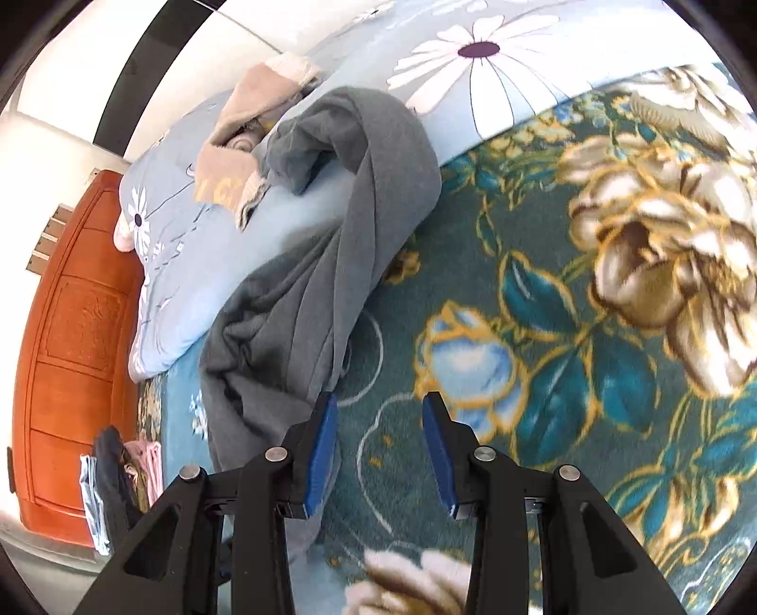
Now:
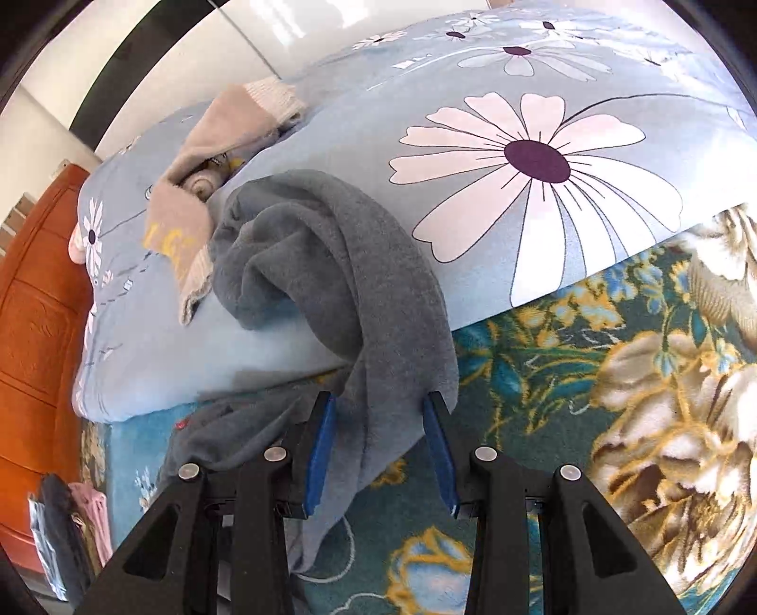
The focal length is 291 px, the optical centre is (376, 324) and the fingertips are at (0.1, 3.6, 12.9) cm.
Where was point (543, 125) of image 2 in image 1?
[485, 32]
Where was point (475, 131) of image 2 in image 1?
[441, 48]
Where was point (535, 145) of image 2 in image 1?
[477, 44]
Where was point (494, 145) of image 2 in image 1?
[452, 51]
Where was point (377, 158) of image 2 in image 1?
[379, 81]
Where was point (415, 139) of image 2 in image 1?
[403, 65]
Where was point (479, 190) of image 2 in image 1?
[441, 74]
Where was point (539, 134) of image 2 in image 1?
[481, 38]
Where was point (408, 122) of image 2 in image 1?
[399, 56]
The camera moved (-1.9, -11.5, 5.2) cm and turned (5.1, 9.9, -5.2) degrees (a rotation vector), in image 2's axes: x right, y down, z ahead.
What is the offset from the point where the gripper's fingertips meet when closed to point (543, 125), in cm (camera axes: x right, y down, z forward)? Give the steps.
Same point in image 1: (485, 32)
Lens distortion: too large to triangulate
Depth ≈ 14.4 cm
Right of the camera ≈ 11.8 cm
Down from the camera ≈ -14.1 cm
Offset = (right, down, depth) - fingertips = (11.8, -14.1, 14.4) - (0.1, 3.6, 12.9) = (11.7, -17.7, 1.5) cm
If I closed now, would that point be between the fingertips? no
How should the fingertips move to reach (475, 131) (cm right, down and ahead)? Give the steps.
Same point in image 1: (441, 48)
Lens distortion: too large to triangulate
Depth ≈ 17.6 cm
Right of the camera ≈ 7.5 cm
Down from the camera ≈ -14.6 cm
Offset = (right, down, depth) - fingertips = (7.5, -14.6, 17.6) - (0.1, 3.6, 12.9) = (7.4, -18.2, 4.7) cm
If I closed now, would that point be between the fingertips? no
